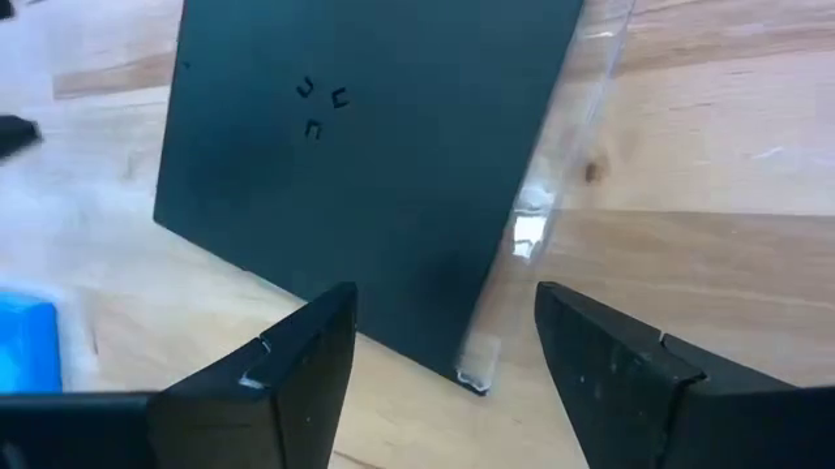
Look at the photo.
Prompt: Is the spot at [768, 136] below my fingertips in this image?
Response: no

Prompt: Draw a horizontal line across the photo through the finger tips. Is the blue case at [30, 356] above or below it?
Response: below

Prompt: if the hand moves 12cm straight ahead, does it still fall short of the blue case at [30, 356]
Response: no

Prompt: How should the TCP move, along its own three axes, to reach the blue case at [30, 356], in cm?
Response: left 21.0cm, down 8.0cm and forward 8.6cm

